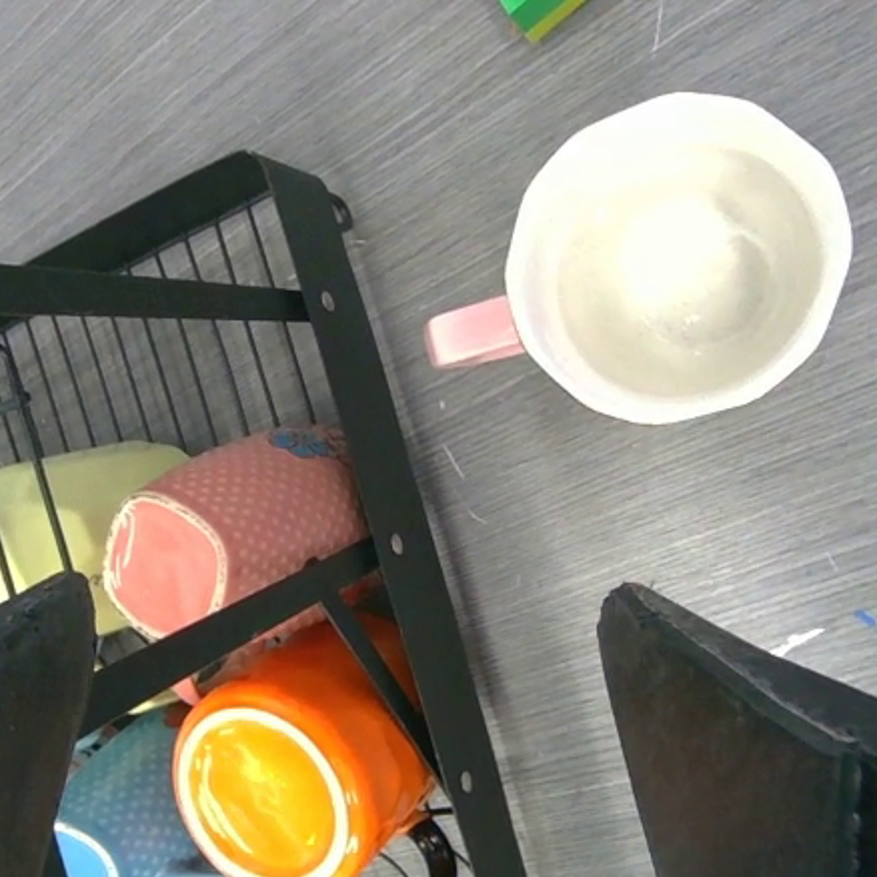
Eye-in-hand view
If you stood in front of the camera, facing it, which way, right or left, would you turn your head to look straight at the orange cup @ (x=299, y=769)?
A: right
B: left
A
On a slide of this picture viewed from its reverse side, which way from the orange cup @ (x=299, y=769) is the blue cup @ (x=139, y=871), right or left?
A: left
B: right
B
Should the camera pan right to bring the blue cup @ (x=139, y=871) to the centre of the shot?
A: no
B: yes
A
